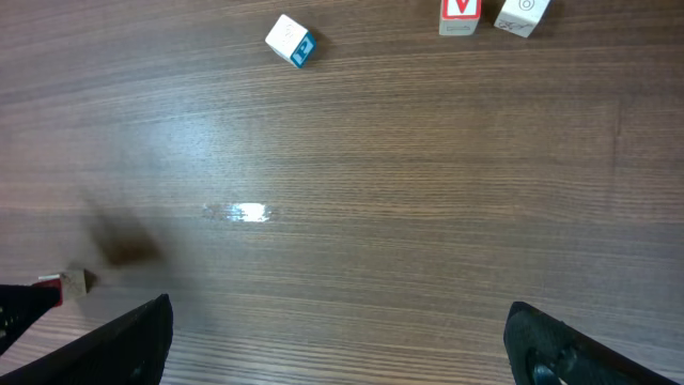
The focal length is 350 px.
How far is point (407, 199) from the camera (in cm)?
32.1
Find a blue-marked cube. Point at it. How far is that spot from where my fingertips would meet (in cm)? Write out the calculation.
Where the fingertips would meet: pixel (337, 318), depth ≈ 9.5 cm
Blue-marked cube: pixel (291, 40), depth ≈ 31.4 cm
Forward = object depth − fingertip depth = 31.4 − 9.5 = 21.9 cm
Right of the fingertips ≈ -4.3 cm
Down from the fingertips ≈ -17.2 cm
Distance = √(forward² + right² + down²) = √(21.9² + (-4.3)² + (-17.2)²) = 28.2 cm
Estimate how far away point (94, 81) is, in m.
0.395
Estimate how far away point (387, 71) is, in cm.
32.6
